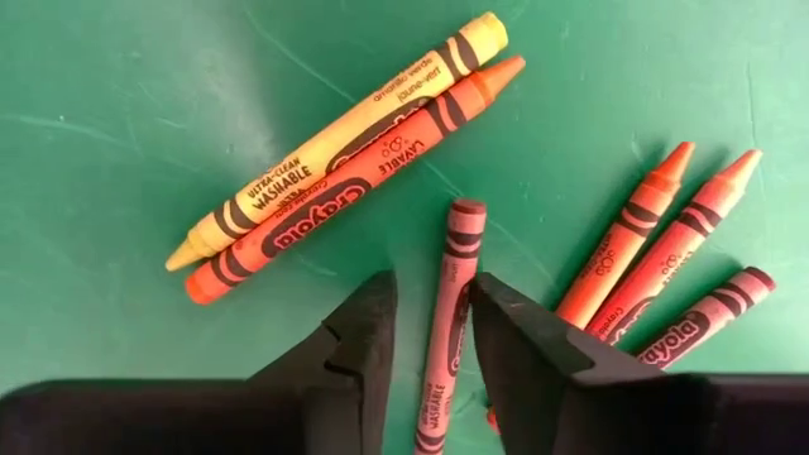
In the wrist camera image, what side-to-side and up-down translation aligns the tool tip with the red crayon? right by 0.1 cm, down by 0.5 cm
